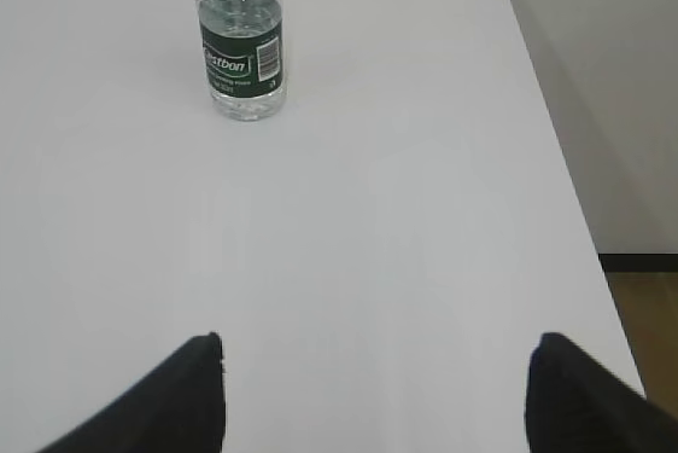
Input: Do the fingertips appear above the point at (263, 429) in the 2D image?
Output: Yes
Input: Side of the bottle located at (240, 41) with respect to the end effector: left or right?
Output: Left
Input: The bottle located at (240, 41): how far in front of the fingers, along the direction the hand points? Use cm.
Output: 31.2 centimeters
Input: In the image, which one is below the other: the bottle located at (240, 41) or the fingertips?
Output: The fingertips
